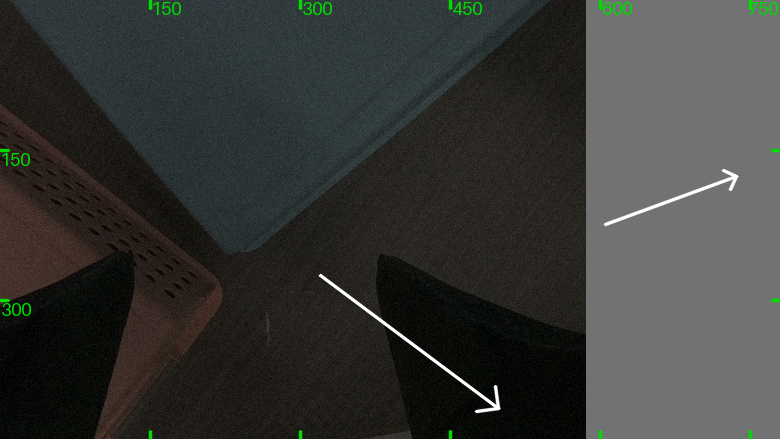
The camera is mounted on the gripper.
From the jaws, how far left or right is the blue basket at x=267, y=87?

The lateral offset of the blue basket at x=267, y=87 from the gripper fingertips is 0.2 inches to the right.

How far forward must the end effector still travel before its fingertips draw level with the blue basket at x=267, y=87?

The remaining forward travel before the fingers are even with the blue basket at x=267, y=87 is 4.0 inches.

